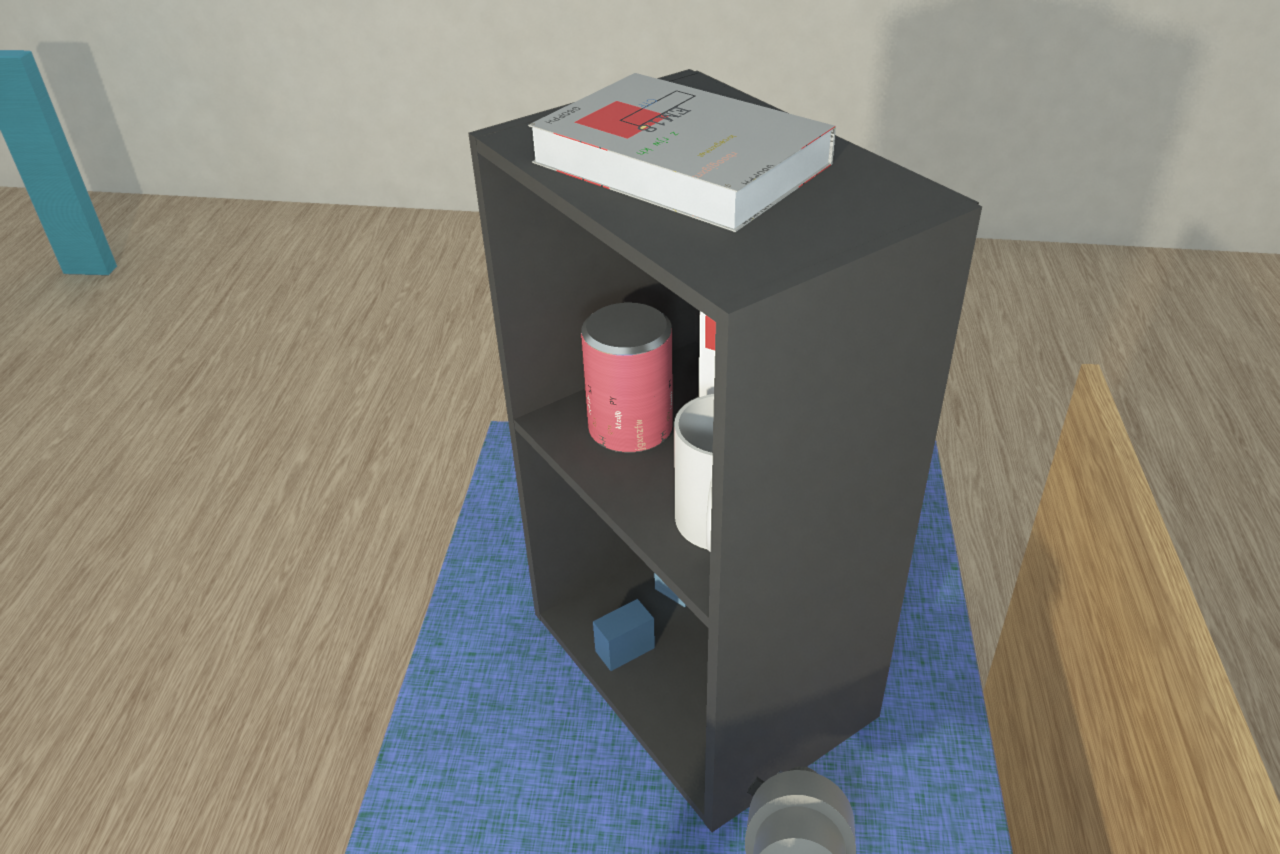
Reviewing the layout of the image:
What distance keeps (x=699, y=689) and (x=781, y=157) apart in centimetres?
56.1

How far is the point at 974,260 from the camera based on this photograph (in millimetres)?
3144

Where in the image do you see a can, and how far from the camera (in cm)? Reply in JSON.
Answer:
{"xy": [628, 376], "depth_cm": 82.8}

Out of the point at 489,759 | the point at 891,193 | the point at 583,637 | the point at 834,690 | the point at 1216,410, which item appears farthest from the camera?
the point at 1216,410

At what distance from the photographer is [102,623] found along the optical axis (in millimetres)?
2120

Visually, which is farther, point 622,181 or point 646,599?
point 646,599

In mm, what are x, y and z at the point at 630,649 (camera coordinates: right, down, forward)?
(-10, 223, 1032)

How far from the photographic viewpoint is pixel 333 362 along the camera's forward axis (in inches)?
110.96

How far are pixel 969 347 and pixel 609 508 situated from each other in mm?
2181

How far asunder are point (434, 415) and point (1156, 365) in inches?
74.24

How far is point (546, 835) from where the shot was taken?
91.1 cm

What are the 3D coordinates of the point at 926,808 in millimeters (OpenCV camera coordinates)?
(256, 341, 921)

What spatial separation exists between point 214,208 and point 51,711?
2082 millimetres

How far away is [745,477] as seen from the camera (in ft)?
2.15

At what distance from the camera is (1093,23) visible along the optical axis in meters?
2.80

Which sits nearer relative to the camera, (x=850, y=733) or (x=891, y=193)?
(x=891, y=193)

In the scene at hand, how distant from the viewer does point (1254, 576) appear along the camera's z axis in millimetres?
2134

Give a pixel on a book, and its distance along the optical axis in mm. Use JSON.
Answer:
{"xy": [684, 148], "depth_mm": 668}

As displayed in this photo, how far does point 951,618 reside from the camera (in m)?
1.09
